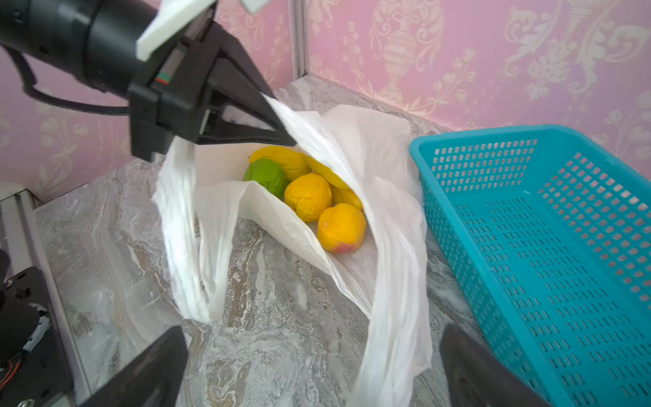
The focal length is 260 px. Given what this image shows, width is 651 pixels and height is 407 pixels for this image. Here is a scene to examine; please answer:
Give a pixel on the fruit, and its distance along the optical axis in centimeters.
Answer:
(307, 196), 38.4 centimeters

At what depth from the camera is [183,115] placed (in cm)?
13.3

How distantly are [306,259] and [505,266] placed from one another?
275 mm

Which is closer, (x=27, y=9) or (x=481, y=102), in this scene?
(x=27, y=9)

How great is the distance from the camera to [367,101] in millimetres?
681

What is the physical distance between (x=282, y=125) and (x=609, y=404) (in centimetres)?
40.6

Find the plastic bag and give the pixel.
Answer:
(379, 157)

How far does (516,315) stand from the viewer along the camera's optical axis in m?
0.233

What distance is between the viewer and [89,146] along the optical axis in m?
0.510

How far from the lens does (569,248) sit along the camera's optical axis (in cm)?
39.7

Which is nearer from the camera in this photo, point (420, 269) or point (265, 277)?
point (420, 269)

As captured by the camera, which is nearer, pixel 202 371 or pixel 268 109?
pixel 268 109

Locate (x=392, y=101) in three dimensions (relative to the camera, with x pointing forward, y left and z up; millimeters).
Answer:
(687, -177, 253)

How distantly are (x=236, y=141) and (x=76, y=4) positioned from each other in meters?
0.105

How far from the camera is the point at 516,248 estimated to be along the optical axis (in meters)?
0.397

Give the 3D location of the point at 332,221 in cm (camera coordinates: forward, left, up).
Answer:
(36.0, -0.8, -2.2)

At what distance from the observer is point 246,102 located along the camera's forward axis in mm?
160

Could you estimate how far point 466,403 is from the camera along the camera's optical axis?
3.38 inches

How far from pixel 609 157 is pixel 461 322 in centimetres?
29.2
